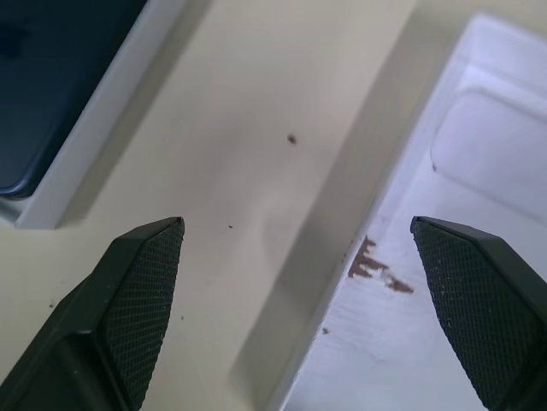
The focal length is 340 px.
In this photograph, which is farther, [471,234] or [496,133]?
[496,133]

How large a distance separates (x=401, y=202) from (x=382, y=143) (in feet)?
0.101

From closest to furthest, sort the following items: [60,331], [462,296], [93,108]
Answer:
[60,331]
[462,296]
[93,108]

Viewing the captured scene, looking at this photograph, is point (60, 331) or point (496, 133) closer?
point (60, 331)

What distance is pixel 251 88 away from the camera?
6.55 inches

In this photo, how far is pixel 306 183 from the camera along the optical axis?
16.0 centimetres

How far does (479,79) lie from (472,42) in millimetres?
18

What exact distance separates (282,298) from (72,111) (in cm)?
12.3

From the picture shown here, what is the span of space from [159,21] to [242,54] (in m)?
0.042

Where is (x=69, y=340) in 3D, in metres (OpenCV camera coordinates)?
(-0.034, 0.023, 0.056)

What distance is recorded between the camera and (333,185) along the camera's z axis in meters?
0.159

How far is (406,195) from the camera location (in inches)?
5.91

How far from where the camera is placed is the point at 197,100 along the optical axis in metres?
0.167

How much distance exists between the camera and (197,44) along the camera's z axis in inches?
6.65

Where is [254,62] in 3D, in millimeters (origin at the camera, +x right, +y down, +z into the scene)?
(-8, -72, 168)

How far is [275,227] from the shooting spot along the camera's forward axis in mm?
158

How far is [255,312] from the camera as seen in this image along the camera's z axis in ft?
0.506

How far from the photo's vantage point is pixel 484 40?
14.3cm

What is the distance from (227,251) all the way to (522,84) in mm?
155

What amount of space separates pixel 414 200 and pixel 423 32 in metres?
0.085

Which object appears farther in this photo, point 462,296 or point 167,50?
point 167,50

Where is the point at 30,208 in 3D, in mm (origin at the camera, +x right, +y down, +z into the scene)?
(-101, 1, 140)

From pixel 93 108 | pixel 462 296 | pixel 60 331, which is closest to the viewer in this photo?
pixel 60 331
